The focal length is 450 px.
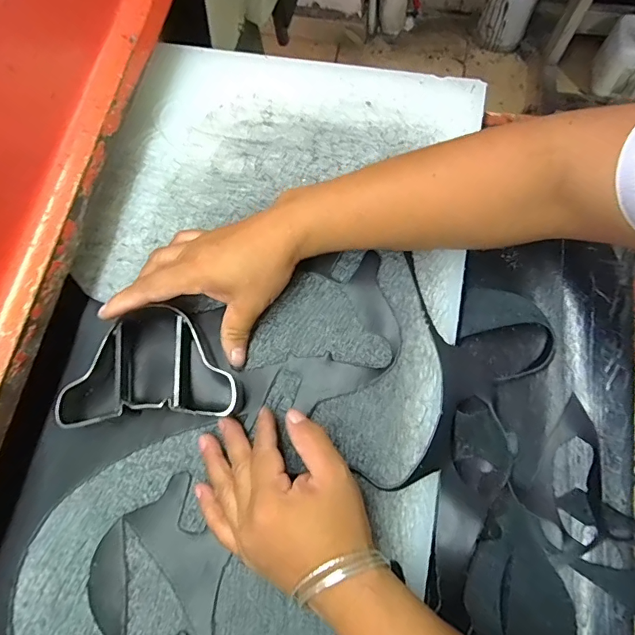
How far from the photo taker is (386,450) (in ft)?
1.169

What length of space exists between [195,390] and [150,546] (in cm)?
11.6

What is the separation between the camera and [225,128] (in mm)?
443

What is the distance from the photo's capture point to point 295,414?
335 millimetres

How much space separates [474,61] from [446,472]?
181.8 centimetres

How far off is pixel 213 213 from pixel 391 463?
0.268m

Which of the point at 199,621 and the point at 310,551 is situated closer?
the point at 310,551

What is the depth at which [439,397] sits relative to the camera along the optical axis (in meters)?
0.360

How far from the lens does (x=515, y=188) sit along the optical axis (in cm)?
30.1

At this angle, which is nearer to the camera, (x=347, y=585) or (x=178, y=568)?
(x=347, y=585)

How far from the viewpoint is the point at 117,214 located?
0.427 m

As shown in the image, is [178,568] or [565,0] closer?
[178,568]

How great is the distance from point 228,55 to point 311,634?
0.525m

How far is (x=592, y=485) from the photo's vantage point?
0.352m

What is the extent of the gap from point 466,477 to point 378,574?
0.125 metres

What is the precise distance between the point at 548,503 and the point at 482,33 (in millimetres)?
1832

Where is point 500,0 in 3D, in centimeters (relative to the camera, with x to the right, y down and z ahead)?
(64.1, -111.1, 148.4)

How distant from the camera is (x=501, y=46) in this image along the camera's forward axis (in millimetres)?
1658

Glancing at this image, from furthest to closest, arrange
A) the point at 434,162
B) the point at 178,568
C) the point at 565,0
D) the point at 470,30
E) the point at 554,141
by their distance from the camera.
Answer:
the point at 470,30 > the point at 565,0 > the point at 178,568 > the point at 434,162 > the point at 554,141

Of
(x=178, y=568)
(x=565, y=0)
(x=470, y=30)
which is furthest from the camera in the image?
(x=470, y=30)

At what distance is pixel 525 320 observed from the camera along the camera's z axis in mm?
376

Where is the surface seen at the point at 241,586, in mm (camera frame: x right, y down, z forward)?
(-54, 194, 343)

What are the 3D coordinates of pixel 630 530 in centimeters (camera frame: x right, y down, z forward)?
(22.9, 15.5, 33.4)
